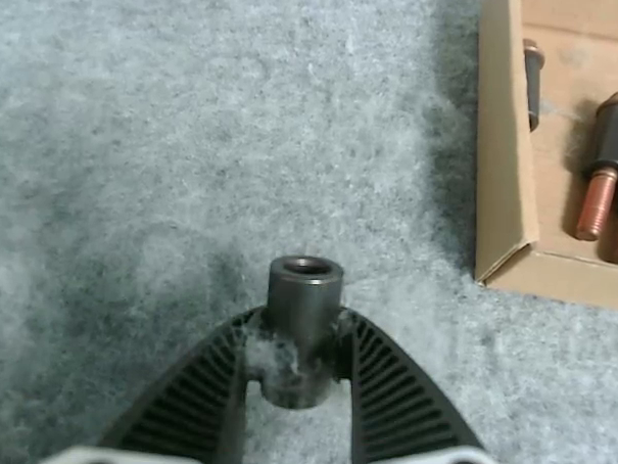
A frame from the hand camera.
In camera coordinates, pixel [467, 341] has a depth of 168 mm.
Looking through the camera, the dark sleeve seen at [303, 294] is about 110 mm away.
Between pixel [395, 180] and pixel [125, 374], the one more in the foreground is pixel [125, 374].
From the lens, pixel [57, 228] is about 175 mm away.
The photo places pixel [468, 461] at a depth of 73 mm.
The camera's distance to pixel [77, 292] comes out to 165 mm.
Measured from the camera, pixel [545, 405] is 160 mm away.
